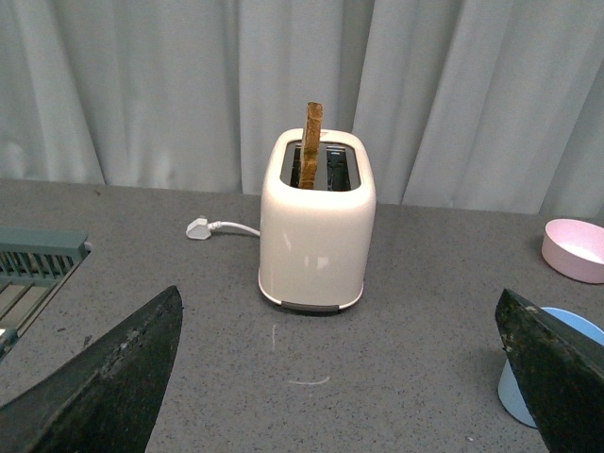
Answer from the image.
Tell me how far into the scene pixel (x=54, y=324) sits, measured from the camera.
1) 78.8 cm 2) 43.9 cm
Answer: 2)
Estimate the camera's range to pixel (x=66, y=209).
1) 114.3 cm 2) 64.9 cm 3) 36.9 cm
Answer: 2)
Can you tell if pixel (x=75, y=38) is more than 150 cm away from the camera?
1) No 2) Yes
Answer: 1)
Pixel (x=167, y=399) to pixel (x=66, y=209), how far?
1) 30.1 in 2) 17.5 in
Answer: 2)
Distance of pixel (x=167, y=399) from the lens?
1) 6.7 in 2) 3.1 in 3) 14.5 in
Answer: 3)
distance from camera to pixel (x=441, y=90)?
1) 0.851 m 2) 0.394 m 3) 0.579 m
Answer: 3)
